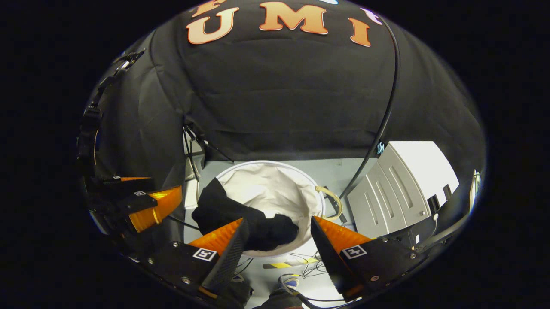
Seen from the camera, the spot at column 371, row 204 lies at a depth of 52.9 centimeters.
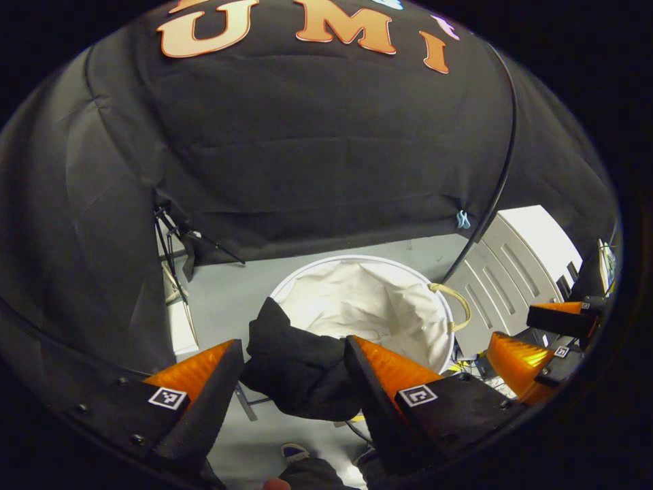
Seen from the camera, the spot at column 340, row 106 lies at a depth of 59.2 centimeters.
